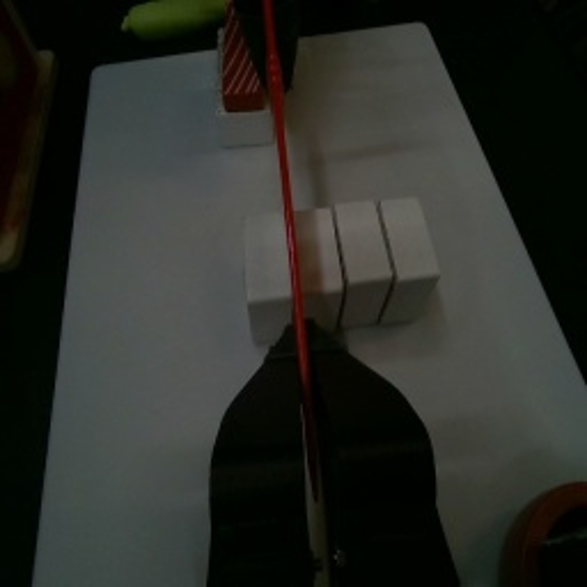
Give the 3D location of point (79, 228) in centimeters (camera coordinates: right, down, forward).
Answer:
(-12.8, -3.1, 21.2)

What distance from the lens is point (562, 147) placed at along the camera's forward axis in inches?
9.59

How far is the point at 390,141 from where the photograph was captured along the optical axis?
0.790 ft

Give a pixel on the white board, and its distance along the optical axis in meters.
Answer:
(138, 276), 0.202 meters

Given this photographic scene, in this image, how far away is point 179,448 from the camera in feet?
0.562

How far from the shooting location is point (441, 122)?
24.7 centimetres

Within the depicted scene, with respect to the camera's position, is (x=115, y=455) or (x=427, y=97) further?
(x=427, y=97)

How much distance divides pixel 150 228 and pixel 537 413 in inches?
8.83

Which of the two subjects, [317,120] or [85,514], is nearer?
[85,514]

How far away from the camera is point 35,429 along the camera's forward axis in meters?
0.174

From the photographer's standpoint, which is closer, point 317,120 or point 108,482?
point 108,482

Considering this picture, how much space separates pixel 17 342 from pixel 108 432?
2.64 inches

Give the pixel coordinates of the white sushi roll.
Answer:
(363,248)

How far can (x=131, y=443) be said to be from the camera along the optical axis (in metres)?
0.172

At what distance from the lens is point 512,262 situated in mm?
211

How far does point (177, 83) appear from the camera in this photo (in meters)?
0.255

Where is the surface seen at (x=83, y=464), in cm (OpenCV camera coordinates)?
(-9.9, 5.9, 16.8)

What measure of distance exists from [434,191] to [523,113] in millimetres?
93

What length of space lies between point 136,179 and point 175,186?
2.5 cm
